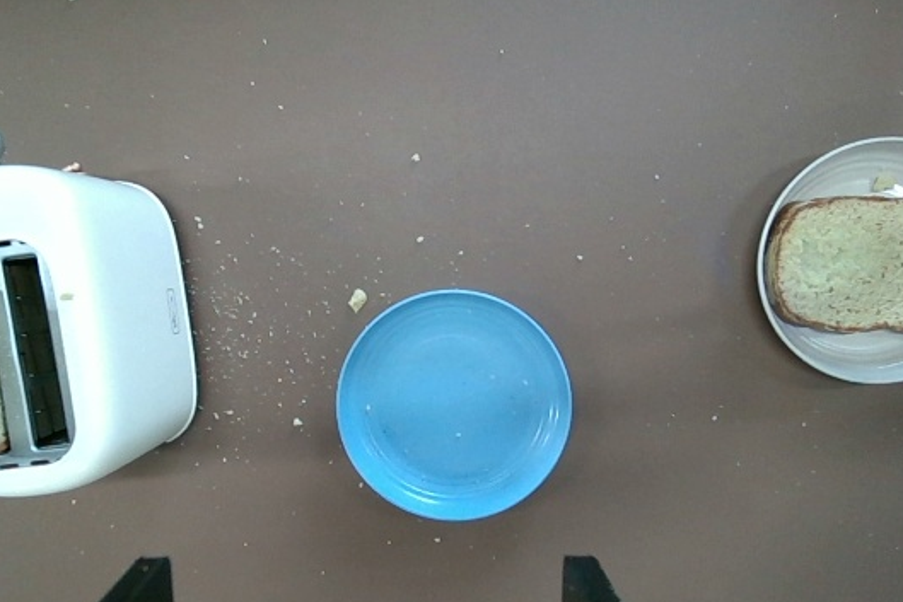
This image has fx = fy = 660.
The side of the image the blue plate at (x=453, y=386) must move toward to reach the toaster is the left.
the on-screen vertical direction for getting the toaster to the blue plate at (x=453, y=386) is down
